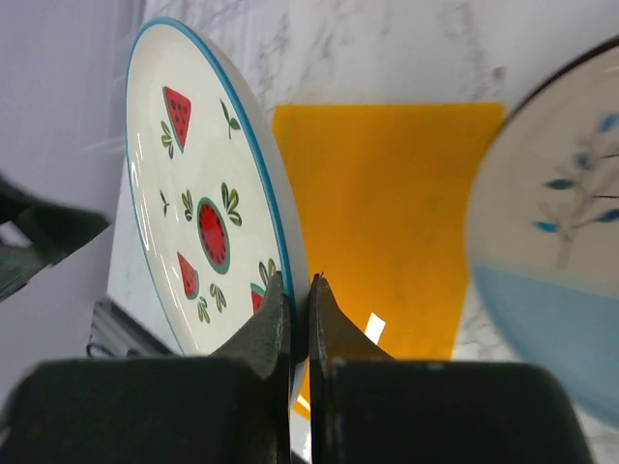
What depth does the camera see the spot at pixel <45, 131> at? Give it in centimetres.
About 69.8 centimetres.

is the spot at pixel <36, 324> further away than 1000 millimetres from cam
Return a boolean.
False

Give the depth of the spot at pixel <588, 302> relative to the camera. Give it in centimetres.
About 20.1 centimetres.

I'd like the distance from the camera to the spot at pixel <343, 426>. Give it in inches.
About 1.2 inches.

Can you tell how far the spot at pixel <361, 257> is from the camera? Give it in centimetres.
About 35.1 centimetres.

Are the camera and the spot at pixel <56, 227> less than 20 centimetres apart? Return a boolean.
False

